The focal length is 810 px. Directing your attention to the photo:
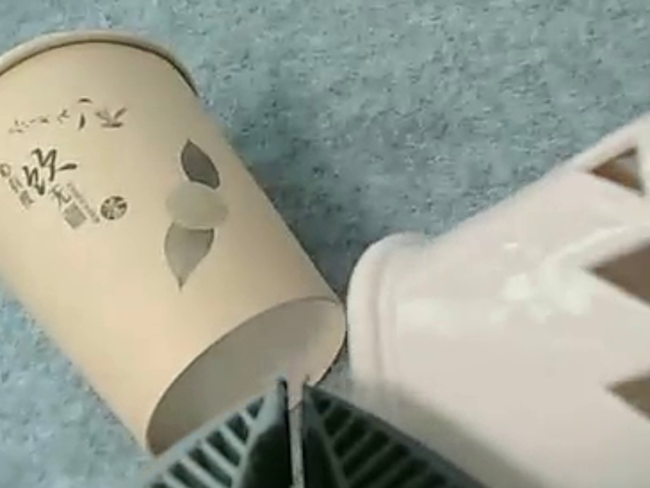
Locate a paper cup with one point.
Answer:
(116, 223)

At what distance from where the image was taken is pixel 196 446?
0.109 metres

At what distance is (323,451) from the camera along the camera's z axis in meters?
0.108

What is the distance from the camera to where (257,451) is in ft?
0.354

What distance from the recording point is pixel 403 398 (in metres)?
0.205
